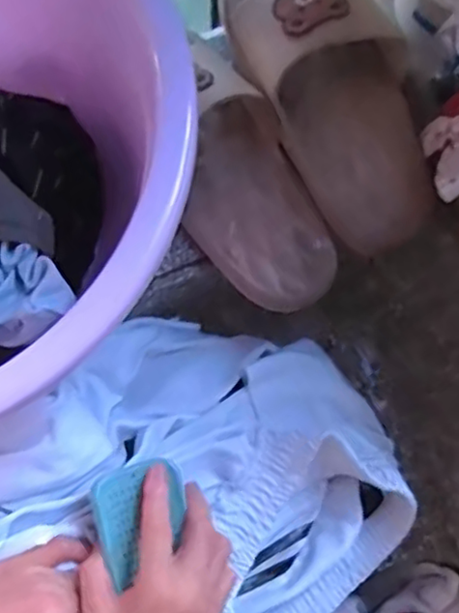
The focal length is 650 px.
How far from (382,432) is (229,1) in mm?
375

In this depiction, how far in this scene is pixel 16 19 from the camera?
1.686 feet

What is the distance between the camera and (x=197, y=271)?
523 millimetres

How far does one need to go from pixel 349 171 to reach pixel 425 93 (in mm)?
82

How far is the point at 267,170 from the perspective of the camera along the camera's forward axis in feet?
1.72

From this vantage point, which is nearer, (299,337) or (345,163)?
(345,163)

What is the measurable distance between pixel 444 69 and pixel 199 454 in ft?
1.15

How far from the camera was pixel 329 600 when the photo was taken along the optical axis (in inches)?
20.47

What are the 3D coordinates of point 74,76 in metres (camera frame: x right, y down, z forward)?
(-0.131, -0.193, 0.560)

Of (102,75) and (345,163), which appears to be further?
(102,75)

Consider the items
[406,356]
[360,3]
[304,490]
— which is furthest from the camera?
[406,356]

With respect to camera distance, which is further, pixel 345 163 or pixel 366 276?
pixel 366 276

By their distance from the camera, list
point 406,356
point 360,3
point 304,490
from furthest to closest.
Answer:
point 406,356 > point 304,490 > point 360,3

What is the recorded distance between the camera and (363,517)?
54.0cm

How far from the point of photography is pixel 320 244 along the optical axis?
0.51 m

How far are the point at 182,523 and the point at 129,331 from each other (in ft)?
0.54

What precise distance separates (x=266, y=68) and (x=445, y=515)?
40.1 centimetres

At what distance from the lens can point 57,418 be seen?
45.0 centimetres

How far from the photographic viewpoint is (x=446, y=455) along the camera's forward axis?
0.57 meters

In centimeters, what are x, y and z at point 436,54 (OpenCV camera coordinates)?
(15.5, -18.8, 50.3)

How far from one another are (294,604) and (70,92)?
1.542 ft

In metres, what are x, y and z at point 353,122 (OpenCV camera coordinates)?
(0.095, -0.140, 0.509)

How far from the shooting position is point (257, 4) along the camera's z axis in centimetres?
50.0
